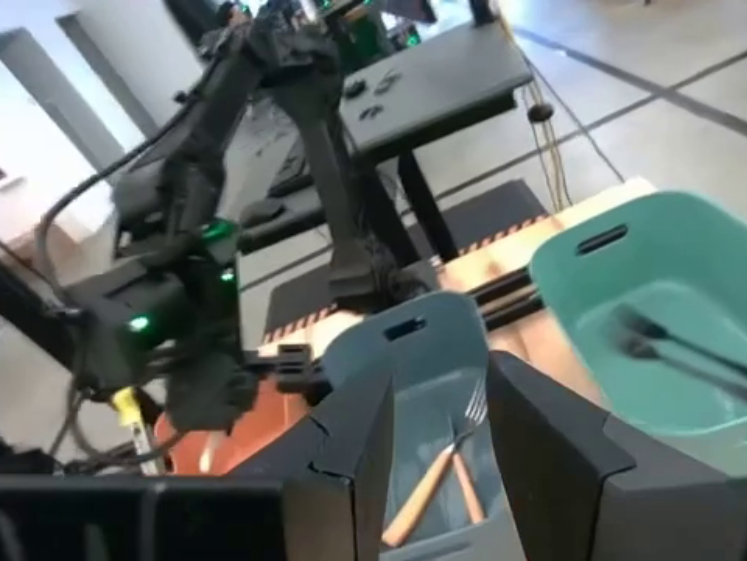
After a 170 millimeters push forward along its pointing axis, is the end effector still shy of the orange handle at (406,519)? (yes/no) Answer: yes
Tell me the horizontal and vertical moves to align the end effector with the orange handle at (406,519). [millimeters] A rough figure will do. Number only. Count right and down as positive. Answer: (-1, +337)
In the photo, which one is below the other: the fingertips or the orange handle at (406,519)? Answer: the orange handle at (406,519)
